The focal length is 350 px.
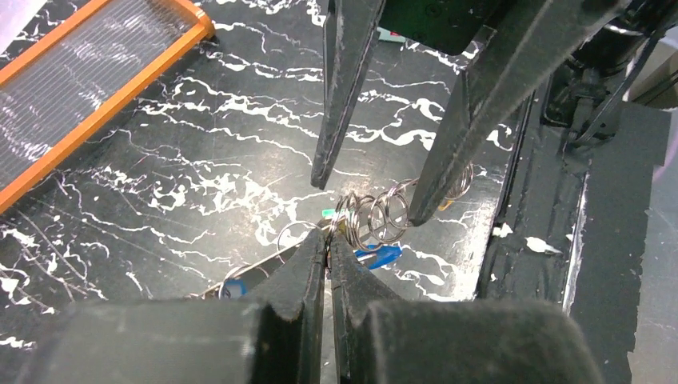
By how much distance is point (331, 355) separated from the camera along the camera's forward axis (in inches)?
11.98

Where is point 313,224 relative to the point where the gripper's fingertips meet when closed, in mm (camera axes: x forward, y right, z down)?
(200, -17, 12)

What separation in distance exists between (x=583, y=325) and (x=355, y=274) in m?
0.296

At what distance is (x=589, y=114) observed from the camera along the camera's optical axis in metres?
0.341

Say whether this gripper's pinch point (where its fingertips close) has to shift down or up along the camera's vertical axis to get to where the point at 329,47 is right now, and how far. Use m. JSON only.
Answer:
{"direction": "up", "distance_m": 0.080}

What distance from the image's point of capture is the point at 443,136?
125mm

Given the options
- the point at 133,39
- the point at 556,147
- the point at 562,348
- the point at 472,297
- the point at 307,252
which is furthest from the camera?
the point at 133,39

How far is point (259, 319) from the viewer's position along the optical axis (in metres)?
0.035

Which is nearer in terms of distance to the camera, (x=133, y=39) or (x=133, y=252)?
(x=133, y=252)

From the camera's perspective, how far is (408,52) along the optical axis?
412 mm

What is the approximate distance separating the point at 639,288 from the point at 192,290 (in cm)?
40.6

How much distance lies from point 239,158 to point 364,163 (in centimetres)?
14.0

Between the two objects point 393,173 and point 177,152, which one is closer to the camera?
point 393,173

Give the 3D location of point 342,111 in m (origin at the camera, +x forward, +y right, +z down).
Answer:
(0.109, 0.003, -0.026)

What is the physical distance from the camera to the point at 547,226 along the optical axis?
1.063ft

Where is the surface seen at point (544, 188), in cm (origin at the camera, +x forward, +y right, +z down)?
(33.7, 20.9, -0.7)

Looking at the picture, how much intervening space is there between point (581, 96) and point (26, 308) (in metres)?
0.616

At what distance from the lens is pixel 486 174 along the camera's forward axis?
347 mm

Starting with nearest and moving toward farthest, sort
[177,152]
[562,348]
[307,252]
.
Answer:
[562,348]
[307,252]
[177,152]

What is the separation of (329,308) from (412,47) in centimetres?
31.4

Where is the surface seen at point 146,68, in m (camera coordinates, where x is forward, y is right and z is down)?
(0.426, -0.231, -0.158)

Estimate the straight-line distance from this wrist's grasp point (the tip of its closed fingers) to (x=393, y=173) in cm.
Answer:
22.4

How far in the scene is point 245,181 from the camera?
1.236 feet

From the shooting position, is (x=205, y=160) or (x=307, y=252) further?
(x=205, y=160)

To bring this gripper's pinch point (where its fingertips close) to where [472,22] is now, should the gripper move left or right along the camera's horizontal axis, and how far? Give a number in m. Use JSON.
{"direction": "right", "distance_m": 0.057}

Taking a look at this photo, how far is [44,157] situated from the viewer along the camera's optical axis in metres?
0.396

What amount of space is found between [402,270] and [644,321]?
0.661 ft
